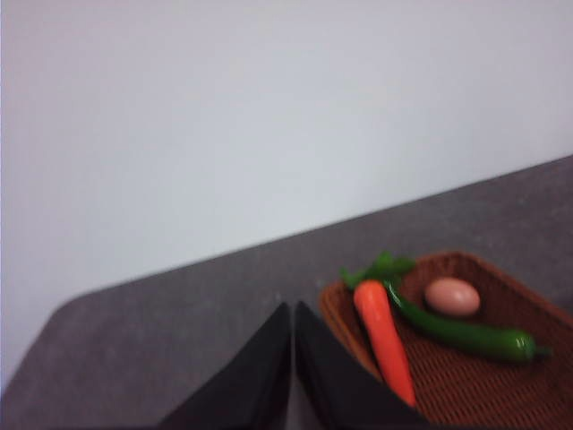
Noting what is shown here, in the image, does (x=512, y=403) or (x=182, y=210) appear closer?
(x=512, y=403)

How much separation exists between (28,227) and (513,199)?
84.6 cm

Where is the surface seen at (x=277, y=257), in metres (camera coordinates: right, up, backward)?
(-0.029, -0.075, -0.723)

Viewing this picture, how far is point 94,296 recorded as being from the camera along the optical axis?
731mm

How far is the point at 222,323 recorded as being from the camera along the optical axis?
574 millimetres

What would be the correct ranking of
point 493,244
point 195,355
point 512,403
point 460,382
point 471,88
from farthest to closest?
point 471,88 → point 493,244 → point 195,355 → point 460,382 → point 512,403

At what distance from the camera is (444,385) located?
38.4cm

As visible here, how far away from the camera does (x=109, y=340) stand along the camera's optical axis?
1.944 ft

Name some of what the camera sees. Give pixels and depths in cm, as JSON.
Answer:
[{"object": "carrot", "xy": [385, 337], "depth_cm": 40.6}, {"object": "tan egg", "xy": [452, 297], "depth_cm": 44.8}, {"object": "brown wicker basket", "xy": [501, 376], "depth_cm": 37.9}, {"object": "green pepper", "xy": [466, 333], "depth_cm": 40.4}]

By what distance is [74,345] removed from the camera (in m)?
0.600

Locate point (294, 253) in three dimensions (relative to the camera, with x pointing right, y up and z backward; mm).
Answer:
(2, -68, -721)

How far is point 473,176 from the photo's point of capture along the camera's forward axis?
849 mm

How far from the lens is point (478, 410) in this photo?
0.352 m

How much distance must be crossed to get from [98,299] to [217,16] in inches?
20.31

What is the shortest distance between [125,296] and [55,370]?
17.0 cm

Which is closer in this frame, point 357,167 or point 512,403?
point 512,403

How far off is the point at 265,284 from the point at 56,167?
1.271 feet

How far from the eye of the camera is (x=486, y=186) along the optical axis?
32.30 inches
